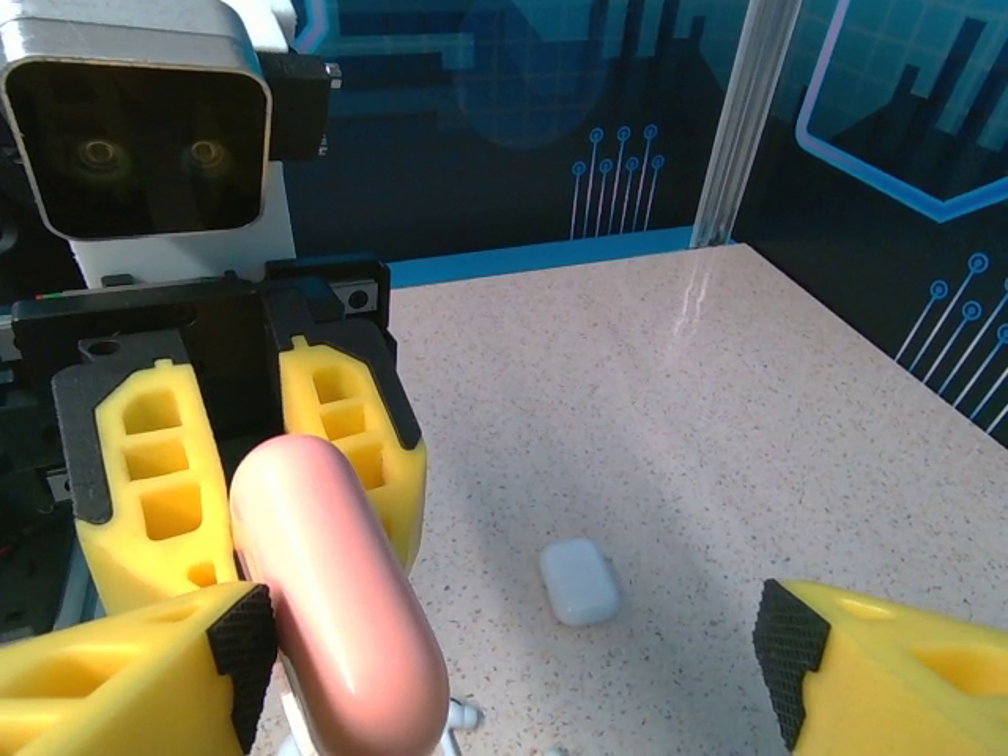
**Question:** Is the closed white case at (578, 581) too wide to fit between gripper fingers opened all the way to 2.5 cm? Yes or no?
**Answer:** yes

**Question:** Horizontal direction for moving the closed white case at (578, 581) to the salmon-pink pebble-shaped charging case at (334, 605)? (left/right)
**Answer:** left

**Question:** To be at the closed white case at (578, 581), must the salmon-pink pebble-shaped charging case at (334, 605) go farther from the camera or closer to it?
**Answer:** farther

